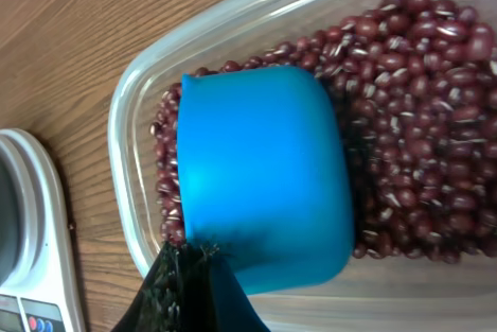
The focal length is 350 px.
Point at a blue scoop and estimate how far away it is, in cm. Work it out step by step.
Location: (263, 171)
Edges: (180, 189), (345, 170)
Size in the image = √((345 - 180)² + (189 - 170)²) = 166 px
True size ≈ 5.3 cm
Depth = focal length × true size / size in the image = 350 × 5.3 / 166 = 11.2 cm
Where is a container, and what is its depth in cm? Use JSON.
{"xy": [392, 294], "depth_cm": 16.0}
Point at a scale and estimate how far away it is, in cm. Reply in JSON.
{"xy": [35, 304], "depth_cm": 31.4}
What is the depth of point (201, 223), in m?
0.103
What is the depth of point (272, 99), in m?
0.114
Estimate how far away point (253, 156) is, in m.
0.105
